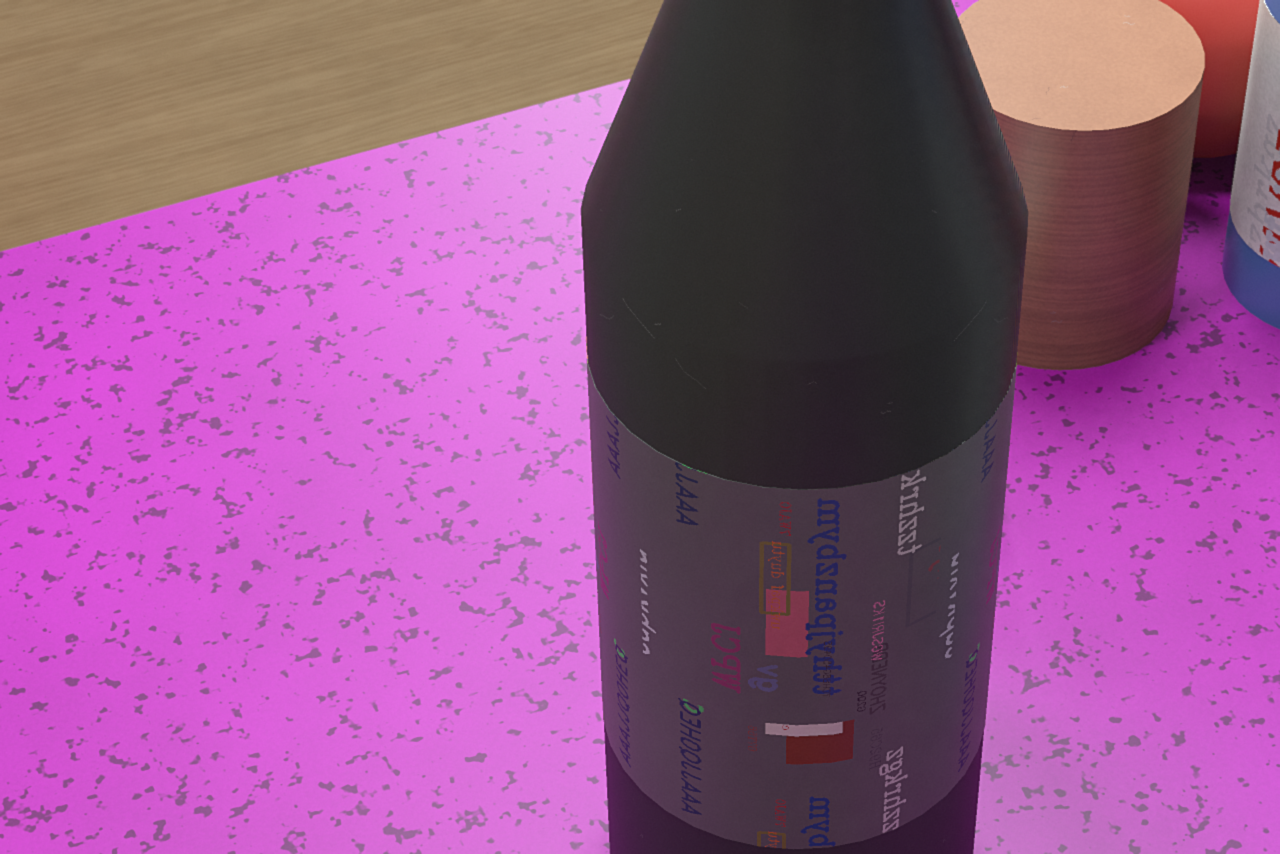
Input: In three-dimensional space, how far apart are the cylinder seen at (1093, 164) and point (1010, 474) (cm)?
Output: 6.0
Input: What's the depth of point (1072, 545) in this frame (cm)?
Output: 54.4
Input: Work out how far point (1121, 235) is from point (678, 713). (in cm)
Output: 17.1
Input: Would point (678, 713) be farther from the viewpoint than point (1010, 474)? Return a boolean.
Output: False
